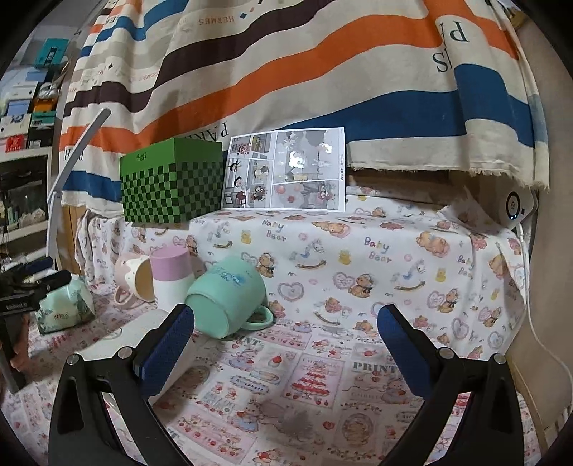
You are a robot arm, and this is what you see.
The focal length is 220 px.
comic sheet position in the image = <287, 168>
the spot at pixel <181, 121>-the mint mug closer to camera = The mint mug.
